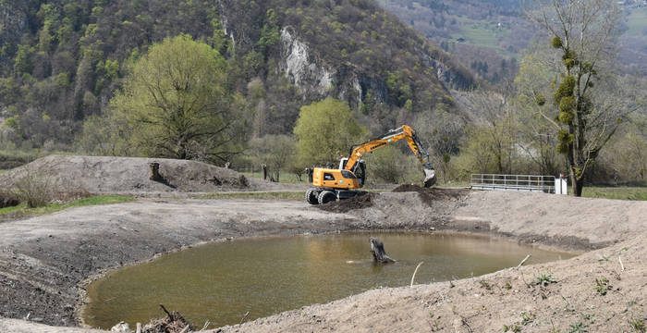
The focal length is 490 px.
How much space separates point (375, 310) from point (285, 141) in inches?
2228

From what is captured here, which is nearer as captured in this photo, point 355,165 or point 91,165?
point 355,165

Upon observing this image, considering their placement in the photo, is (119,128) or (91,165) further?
(119,128)

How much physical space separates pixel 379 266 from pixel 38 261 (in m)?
10.7

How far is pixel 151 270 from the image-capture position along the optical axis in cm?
1656

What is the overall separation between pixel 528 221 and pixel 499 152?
22976 mm

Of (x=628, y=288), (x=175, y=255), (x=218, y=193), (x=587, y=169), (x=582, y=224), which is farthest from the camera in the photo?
(x=587, y=169)

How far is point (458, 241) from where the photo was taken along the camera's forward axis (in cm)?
2403

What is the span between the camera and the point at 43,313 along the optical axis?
36.0 feet

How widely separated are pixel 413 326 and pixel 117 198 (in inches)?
1003

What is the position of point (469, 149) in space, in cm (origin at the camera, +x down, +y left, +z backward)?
(-169, -1450, -4859)

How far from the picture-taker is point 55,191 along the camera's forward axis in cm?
3100

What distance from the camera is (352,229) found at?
2720 centimetres

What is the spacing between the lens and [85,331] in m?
8.38

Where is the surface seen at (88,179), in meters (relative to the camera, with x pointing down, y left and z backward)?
(1.05, 18.49, -38.59)

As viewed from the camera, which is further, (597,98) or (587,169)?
(587,169)

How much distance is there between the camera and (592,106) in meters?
33.5

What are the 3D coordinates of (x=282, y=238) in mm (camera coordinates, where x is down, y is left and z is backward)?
(3572, 2051, -24484)

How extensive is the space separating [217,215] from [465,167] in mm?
30856

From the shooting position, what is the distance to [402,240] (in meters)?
24.1

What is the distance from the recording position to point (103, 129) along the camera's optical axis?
175 ft

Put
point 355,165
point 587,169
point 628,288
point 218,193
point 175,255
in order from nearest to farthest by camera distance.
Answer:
point 628,288
point 175,255
point 355,165
point 218,193
point 587,169

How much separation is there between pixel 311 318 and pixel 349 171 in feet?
71.5
